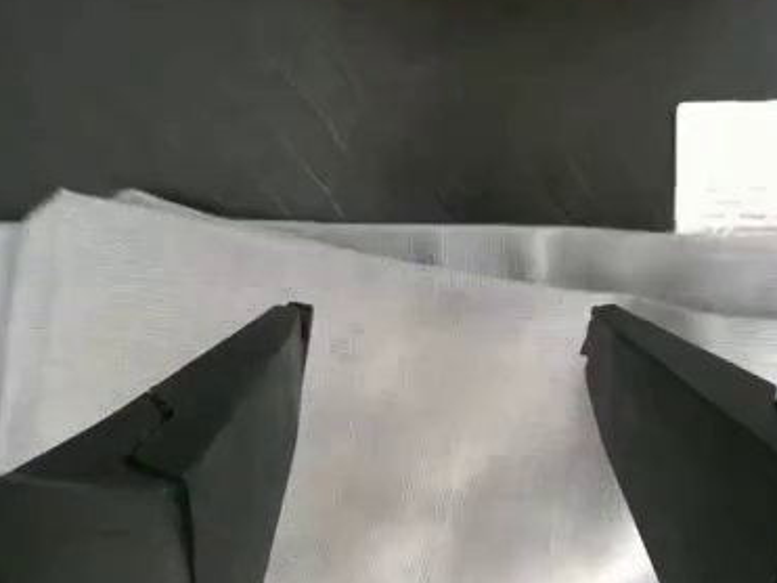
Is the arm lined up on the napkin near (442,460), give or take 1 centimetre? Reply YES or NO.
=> NO.
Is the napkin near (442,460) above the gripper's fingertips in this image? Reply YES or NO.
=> NO.
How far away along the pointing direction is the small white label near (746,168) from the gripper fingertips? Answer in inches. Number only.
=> 1.1
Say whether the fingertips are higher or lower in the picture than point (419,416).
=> Higher.
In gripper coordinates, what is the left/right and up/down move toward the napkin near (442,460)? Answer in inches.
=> left: 0.1 / down: 1.1
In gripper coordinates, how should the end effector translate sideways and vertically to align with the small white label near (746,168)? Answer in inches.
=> right: 2.2 / up: 0.9
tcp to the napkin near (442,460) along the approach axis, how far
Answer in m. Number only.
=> 0.008
